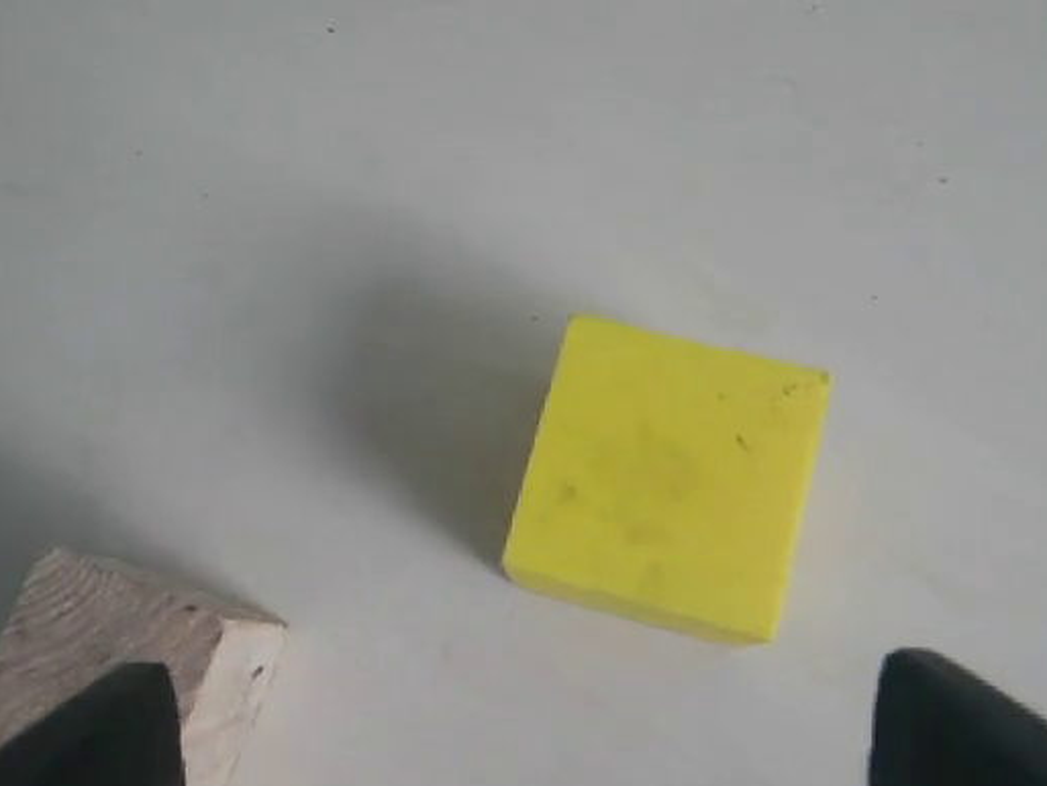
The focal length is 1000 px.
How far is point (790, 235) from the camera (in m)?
0.296
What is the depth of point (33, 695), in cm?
23.2
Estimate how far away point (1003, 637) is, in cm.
26.5
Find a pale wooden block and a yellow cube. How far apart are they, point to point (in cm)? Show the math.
Pale wooden block: at (90, 613), depth ≈ 23.4 cm
Yellow cube: at (670, 468), depth ≈ 21.9 cm
Difference across the image ≈ 13.6 cm
Depth difference = 23.4 - 21.9 = 1.5 cm
Straight-line distance = √(difference across the image² + depth difference²) = √(13.6² + 1.5²) = 13.7 cm
